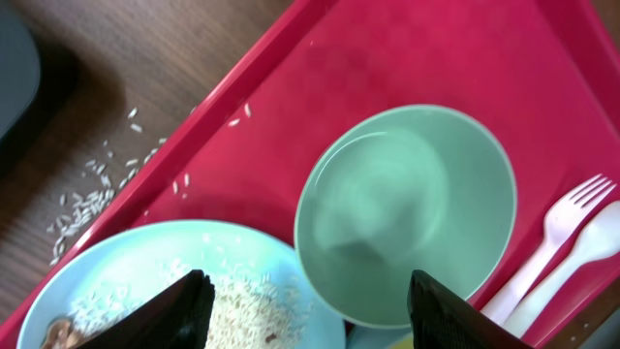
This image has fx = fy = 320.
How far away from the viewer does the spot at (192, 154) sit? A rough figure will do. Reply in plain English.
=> The distance between the lens and the spot at (192, 154) is 18 centimetres.
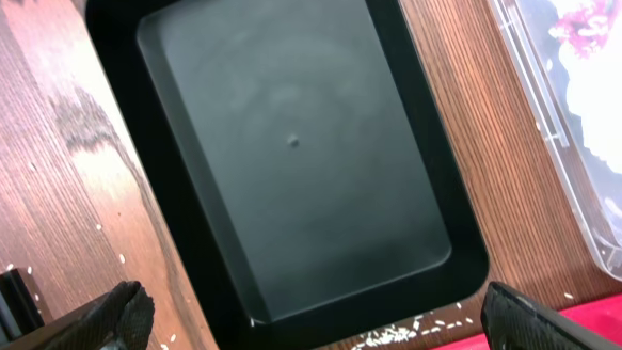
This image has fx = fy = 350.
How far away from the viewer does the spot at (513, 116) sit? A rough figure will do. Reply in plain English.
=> The distance between the lens and the spot at (513, 116) is 25 centimetres.
